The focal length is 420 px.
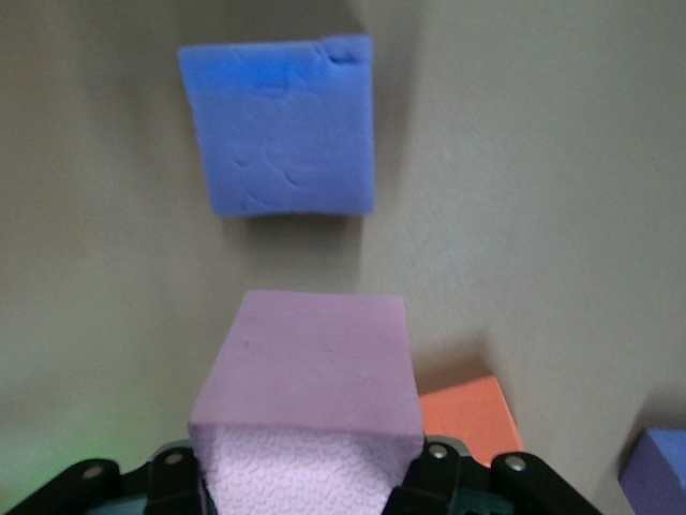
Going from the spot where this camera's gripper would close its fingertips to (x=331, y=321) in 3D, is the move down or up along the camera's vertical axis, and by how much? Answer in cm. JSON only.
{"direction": "up", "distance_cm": 3.9}

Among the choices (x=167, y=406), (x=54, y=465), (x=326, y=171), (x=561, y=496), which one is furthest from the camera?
(x=54, y=465)

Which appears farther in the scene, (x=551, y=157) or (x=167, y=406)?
(x=167, y=406)

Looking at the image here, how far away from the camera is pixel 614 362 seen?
24.9 centimetres

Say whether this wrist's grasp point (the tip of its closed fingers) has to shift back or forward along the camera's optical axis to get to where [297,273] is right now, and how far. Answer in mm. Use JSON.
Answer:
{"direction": "forward", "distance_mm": 73}

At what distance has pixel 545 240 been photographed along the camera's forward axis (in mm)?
217

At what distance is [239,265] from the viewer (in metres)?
0.237

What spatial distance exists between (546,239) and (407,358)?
0.432 feet

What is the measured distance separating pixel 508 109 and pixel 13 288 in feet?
0.988

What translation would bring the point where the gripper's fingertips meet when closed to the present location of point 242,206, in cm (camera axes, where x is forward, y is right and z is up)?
(0.8, -3.2, 8.2)

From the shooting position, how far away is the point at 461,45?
17.8 centimetres

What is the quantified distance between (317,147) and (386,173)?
0.055 m

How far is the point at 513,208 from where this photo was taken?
0.689ft

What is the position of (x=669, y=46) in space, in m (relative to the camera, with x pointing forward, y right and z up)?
(0.173, 0.136, 0.089)

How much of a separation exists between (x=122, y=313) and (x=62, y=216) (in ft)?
0.221

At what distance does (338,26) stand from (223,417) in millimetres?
162

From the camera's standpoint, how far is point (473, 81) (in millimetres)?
185

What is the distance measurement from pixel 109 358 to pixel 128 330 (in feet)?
0.100

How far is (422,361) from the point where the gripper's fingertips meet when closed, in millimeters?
111

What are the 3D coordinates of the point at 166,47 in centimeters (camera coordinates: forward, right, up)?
(18.7, -8.1, 9.6)

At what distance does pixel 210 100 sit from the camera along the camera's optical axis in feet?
0.509

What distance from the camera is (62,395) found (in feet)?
0.972

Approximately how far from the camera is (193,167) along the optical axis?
0.212 m

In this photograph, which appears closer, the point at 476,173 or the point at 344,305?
the point at 344,305

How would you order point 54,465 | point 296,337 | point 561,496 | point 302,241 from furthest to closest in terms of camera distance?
point 54,465 > point 302,241 > point 296,337 > point 561,496

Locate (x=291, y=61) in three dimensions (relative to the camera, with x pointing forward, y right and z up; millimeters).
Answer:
(149, -20, 71)

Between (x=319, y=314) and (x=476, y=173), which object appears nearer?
(x=319, y=314)
